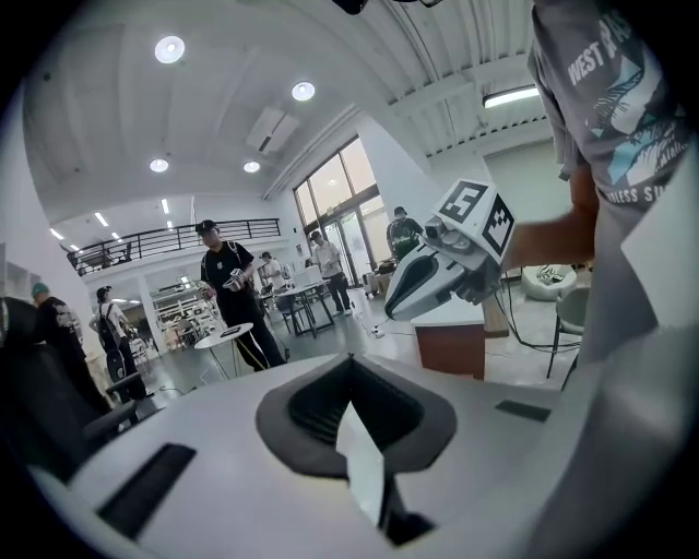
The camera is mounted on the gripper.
The spot at pixel (x=271, y=154) and the spot at pixel (x=410, y=167): which one is nearer to the camera?
The spot at pixel (x=410, y=167).
What's the depth of the spot at pixel (x=292, y=256) in this frame?
Roughly 6.55 metres.
Which is the closer of the two, the spot at pixel (x=493, y=348) or the spot at pixel (x=473, y=145)?
The spot at pixel (x=493, y=348).
the spot at pixel (x=326, y=202) or the spot at pixel (x=482, y=166) nearer to camera
The spot at pixel (x=482, y=166).
Distance of the spot at pixel (x=271, y=154) relative to the spot at pixel (x=326, y=202)?
Roughly 2.69 metres.
